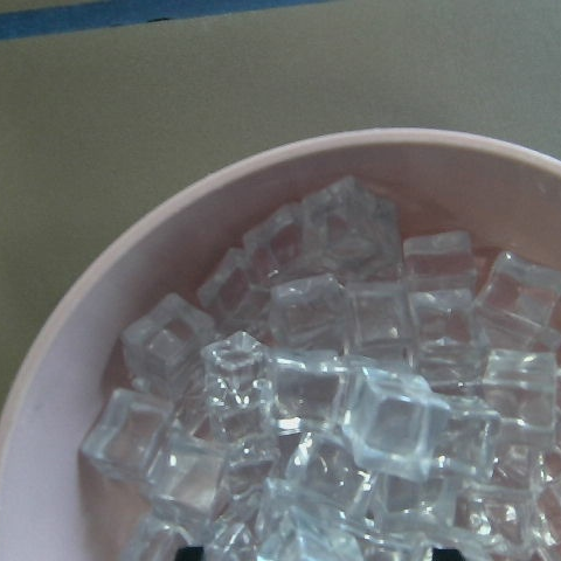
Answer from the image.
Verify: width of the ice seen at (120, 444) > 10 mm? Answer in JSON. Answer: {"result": true}
